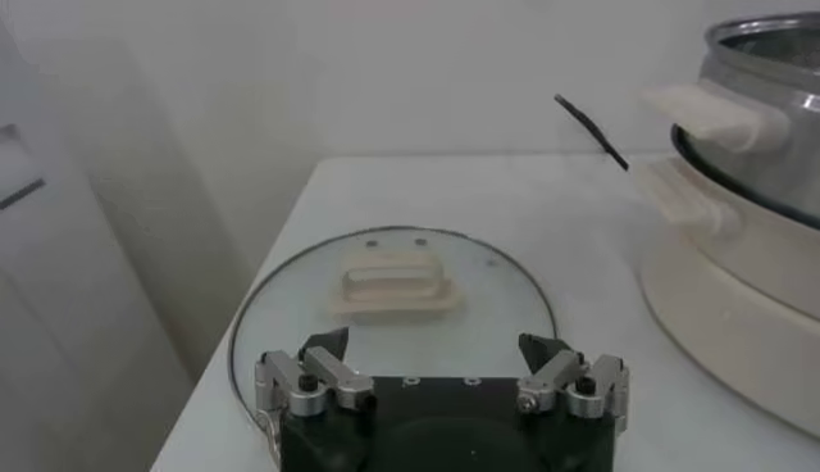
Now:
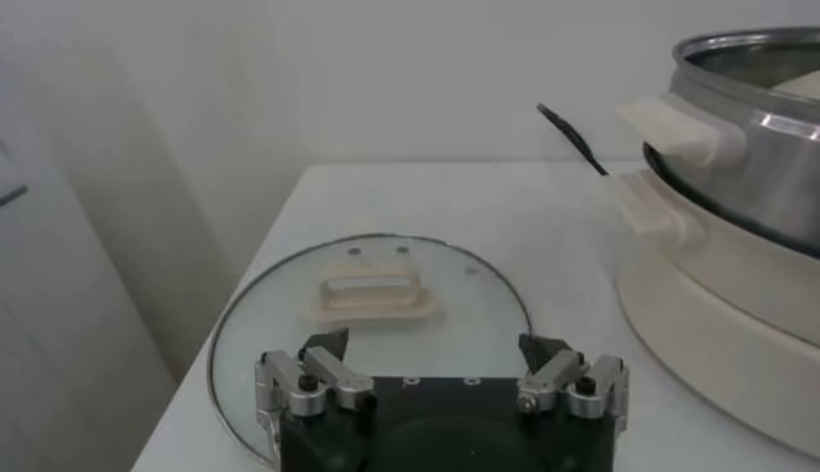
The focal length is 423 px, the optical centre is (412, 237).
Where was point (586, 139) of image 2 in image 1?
[603, 132]
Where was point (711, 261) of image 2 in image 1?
[746, 250]
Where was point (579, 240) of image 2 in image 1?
[599, 232]
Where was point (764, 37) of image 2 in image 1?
[797, 22]
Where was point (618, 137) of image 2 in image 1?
[636, 130]
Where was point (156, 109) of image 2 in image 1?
[171, 102]
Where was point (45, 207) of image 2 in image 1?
[62, 199]
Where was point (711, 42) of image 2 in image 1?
[743, 27]
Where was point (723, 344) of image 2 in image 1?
[757, 336]
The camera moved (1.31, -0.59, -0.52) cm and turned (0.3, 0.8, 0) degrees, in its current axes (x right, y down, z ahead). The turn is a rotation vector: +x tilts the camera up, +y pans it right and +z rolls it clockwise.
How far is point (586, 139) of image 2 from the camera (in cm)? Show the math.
Match in image 1: (603, 132)
Lens distortion: small
With the camera's turn undone = (603, 132) rotated by (-0.3, -0.8, 0) degrees = (596, 135)
Parallax in x = 596 - 586 = 10 px
Pixels from centre = 596 - 412 = 184 px
Depth = (focal length · move right - pixels from centre · move ahead) / parallax = (423 · 1.31 - 184 · (-0.52)) / 10 = (554.13 - (-95.68)) / 10 = 649.81 / 10 = 65.0 cm
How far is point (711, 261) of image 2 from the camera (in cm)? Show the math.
Match in image 1: (746, 250)
Lens distortion: small
With the camera's turn undone = (746, 250) rotated by (-0.3, -0.8, 0) degrees = (737, 252)
Parallax in x = 737 - 711 = 26 px
Pixels from centre = 737 - 412 = 325 px
Depth = (focal length · move right - pixels from centre · move ahead) / parallax = (423 · 1.31 - 325 · (-0.52)) / 26 = (554.13 - (-169)) / 26 = 723.13 / 26 = 27.8 cm
